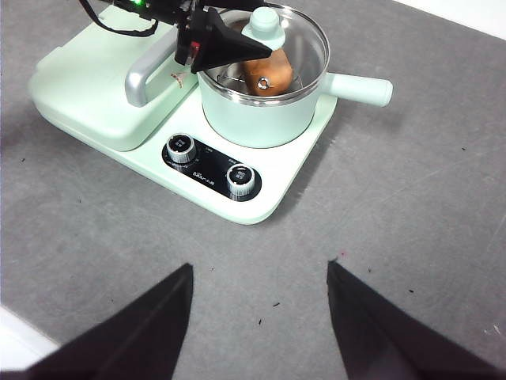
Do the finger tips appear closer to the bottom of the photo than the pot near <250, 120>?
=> Yes
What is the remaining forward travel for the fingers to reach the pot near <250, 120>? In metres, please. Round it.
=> Around 0.30 metres
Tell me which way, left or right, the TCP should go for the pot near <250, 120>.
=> Left
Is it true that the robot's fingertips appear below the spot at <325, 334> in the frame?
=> No
